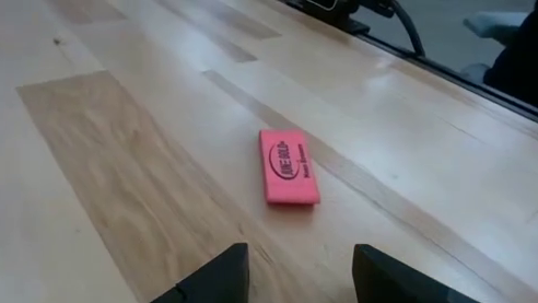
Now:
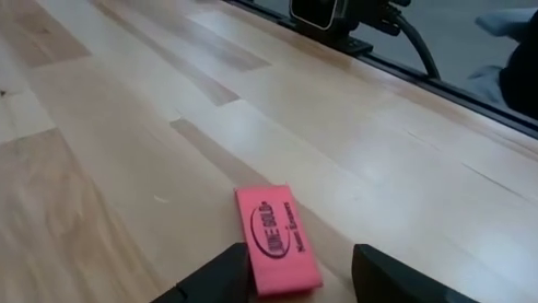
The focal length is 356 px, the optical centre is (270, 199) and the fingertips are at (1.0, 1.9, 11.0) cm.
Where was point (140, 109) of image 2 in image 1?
[175, 61]
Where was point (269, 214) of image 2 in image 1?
[285, 150]
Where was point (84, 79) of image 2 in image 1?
[124, 36]
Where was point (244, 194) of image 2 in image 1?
[266, 134]
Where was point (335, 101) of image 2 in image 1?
[337, 67]
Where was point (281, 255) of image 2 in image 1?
[291, 177]
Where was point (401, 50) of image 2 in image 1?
[394, 34]
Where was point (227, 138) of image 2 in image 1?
[249, 86]
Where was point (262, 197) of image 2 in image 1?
[281, 138]
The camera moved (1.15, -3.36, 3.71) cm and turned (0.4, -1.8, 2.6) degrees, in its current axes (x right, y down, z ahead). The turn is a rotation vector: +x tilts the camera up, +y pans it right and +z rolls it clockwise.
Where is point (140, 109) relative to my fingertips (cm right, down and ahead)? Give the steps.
Match in image 1: (175, 61)
Lens distortion: small
With the camera's turn undone = (175, 61) rotated by (-0.4, 1.8, -2.6) degrees = (181, 69)
Shift in x = 181 − 140 = 41 px
Pixels from centre = 181 − 270 = -89 px
Depth = (focal length × move right − pixels from centre × move ahead) / shift = (356 × 1.15 − (-89) × 3.71) / 41 = (409.4 − (-330.19)) / 41 = 739.59 / 41 = 18.0 cm
Right of the camera = (x − centre x) × depth / focal length = (140 − 270) × 18.0 / 356 = -6.6 cm
Down from the camera = (y − centre y) × depth / focal length = (109 − 199) × 18.0 / 356 = -4.6 cm
From the fingertips = (right, down, depth) − fingertips = (-6.6, -4.6, 18.0) − (1.0, 1.9, 11.0) = (-7.6, -6.5, 7.0) cm
Between the fingers? no
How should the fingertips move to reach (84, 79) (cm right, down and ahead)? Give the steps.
Match in image 1: (124, 36)
Lens distortion: small
With the camera's turn undone = (124, 36) rotated by (-0.4, 1.8, -2.6) degrees = (130, 47)
Shift in x = 130 − 84 = 46 px
Pixels from centre = 130 − 270 = -140 px
Depth = (focal length × move right − pixels from centre × move ahead) / shift = (356 × 1.15 − (-140) × 3.71) / 46 = (409.4 − (-519.4)) / 46 = 928.8 / 46 = 20.2 cm
Right of the camera ≈ -10.7 cm
Down from the camera ≈ -6.9 cm
From the fingertips = (right, down, depth) − fingertips = (-10.7, -6.9, 20.2) − (1.0, 1.9, 11.0) = (-11.7, -8.8, 9.2) cm
Between the fingers? no
